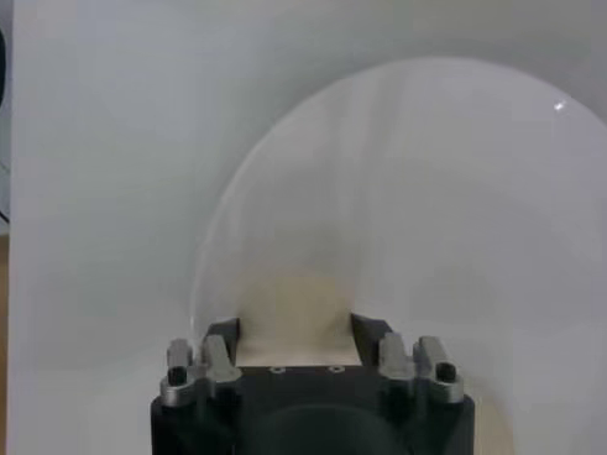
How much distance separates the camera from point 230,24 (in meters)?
0.258

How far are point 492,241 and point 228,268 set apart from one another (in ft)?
0.575

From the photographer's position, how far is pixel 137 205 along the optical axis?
24.7 centimetres

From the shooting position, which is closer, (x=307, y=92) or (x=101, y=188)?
(x=101, y=188)

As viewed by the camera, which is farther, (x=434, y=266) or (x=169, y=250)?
(x=434, y=266)

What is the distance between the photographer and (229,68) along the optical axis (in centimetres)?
25.8

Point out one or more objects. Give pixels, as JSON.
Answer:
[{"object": "baozi", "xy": [294, 312]}]

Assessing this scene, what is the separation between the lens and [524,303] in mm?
281

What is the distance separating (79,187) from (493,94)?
26.3 cm

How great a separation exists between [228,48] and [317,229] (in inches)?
5.03

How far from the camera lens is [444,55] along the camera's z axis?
0.917ft

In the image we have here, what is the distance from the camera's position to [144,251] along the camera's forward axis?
0.810 ft

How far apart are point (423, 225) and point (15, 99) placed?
267 millimetres

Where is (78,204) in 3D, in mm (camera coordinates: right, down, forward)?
(-138, -14, 241)

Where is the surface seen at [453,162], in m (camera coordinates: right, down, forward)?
(0.097, -0.042, 0.272)

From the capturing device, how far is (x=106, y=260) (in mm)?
243

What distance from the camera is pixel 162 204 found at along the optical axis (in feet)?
0.817
